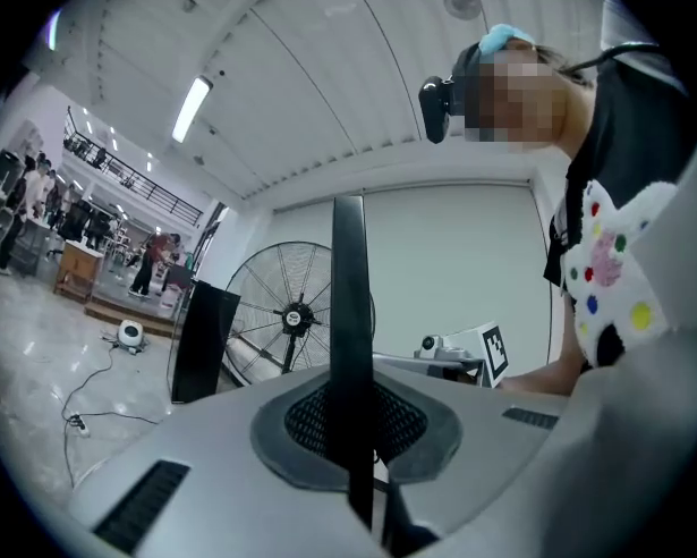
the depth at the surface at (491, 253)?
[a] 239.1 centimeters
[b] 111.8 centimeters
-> [b] 111.8 centimeters
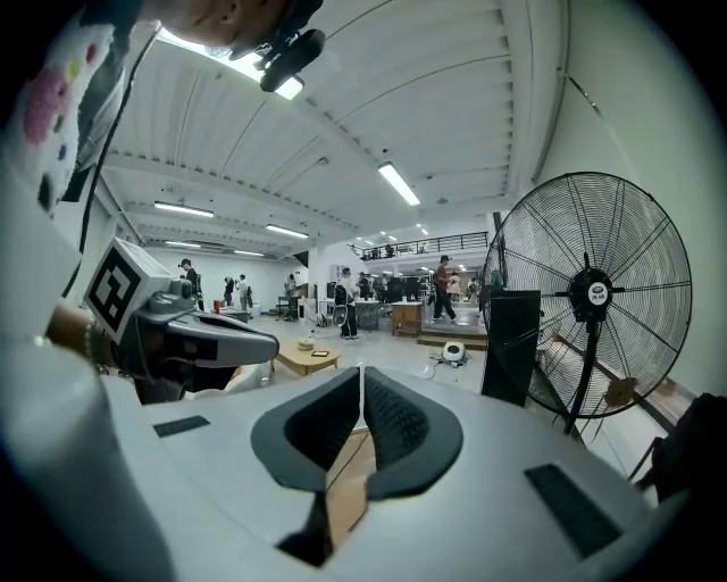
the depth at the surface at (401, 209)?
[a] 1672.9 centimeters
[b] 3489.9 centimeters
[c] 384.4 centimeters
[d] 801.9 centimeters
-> [c] 384.4 centimeters
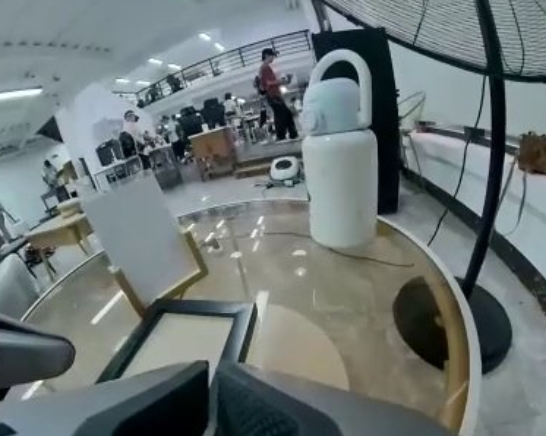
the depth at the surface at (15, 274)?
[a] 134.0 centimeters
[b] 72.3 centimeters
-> [b] 72.3 centimeters
